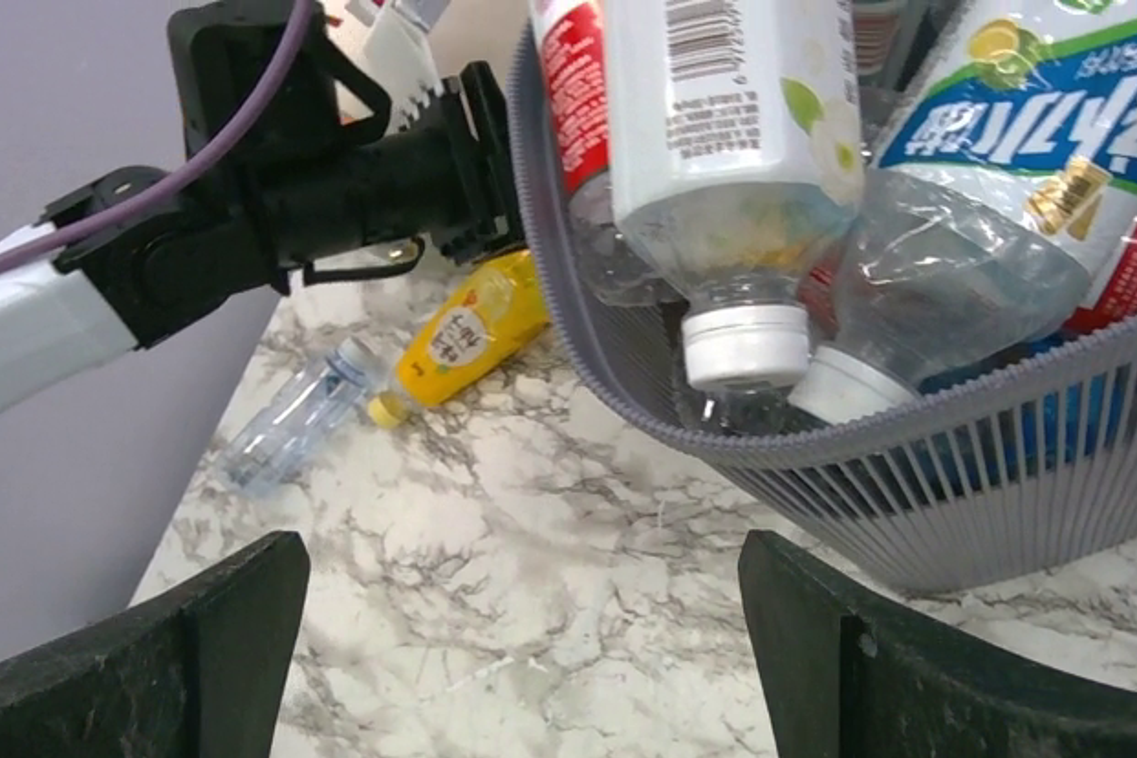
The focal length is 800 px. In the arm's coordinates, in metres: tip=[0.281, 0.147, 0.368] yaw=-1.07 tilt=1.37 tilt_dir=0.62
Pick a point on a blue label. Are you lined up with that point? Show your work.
Blue label: pixel (1095, 101)
Going straight down, the gripper lands at: (877, 730)
Error right in the picture: about 0.123 m
Error up in the picture: about 0.099 m
Picture right, in the arm's axes = (cos(yaw), sin(yaw)) = (cos(-1.07), sin(-1.07)) = (0.480, -0.877)
Picture up, in the arm's axes = (-sin(yaw), cos(yaw)) = (0.877, 0.480)
Move = error right * picture right + error up * picture up = 0.123 * (0.480, -0.877) + 0.099 * (0.877, 0.480) = (0.146, -0.060) m
Goal = tip + move = (0.281, 0.147) + (0.146, -0.060) = (0.427, 0.087) m
Distance to move = sqrt(0.146^2 + (-0.060)^2) = 0.158 m
Lined up (within 0.02 m)? 0.158 >= 0.02, so no
